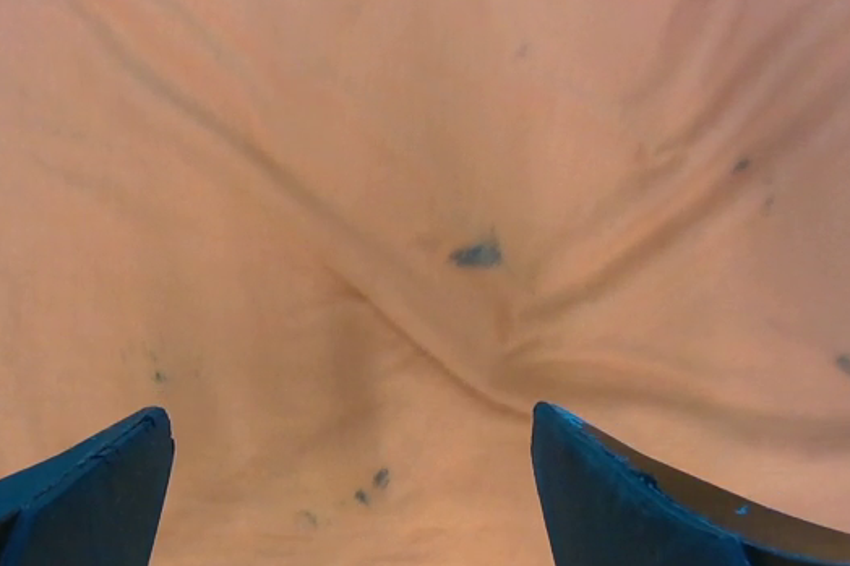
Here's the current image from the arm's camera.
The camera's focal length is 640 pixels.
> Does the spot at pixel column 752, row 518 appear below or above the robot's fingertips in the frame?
In the frame, the spot at pixel column 752, row 518 is below the robot's fingertips.
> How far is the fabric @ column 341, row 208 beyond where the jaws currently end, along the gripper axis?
The fabric @ column 341, row 208 is 110 mm ahead.
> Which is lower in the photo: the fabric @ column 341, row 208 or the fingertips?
The fingertips are lower in the photo.
